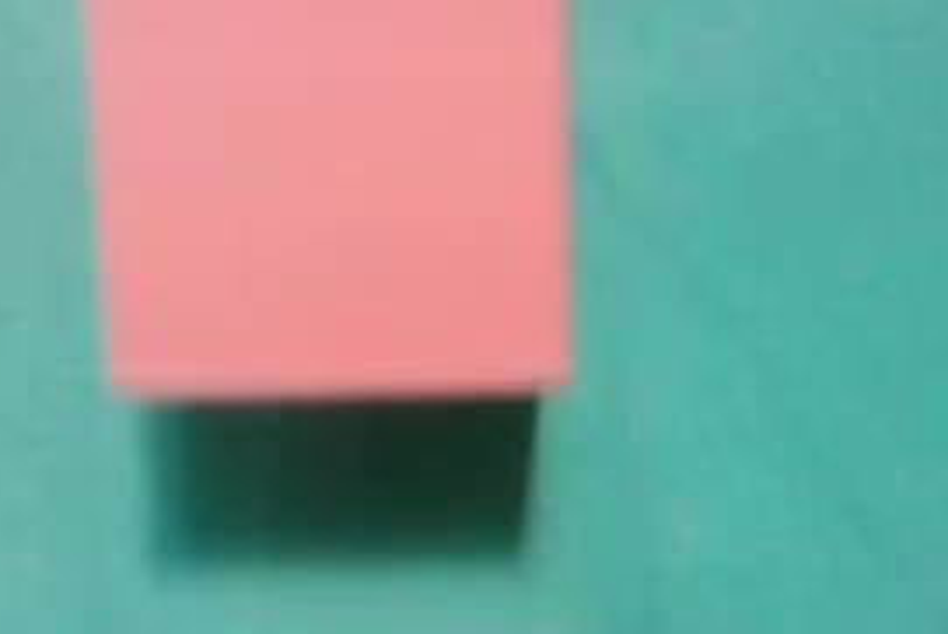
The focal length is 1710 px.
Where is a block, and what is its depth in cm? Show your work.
Location: (330, 82)
Endpoints: (96, 155), (568, 147)
Size in pixels = √((568 − 96)² + (155 − 147)²) = 472 px
Physical size ≈ 3.0 cm
Depth = focal length × physical size ÷ size in pixels = 1710 × 3.0 ÷ 472 = 10.9 cm
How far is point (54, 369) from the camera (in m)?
0.139
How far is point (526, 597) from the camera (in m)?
0.144
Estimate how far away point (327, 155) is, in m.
0.108
